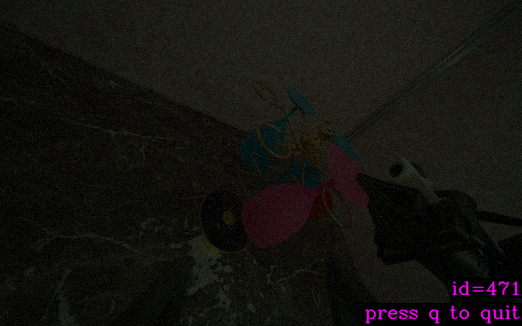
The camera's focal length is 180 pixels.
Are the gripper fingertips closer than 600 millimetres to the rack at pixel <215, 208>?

yep

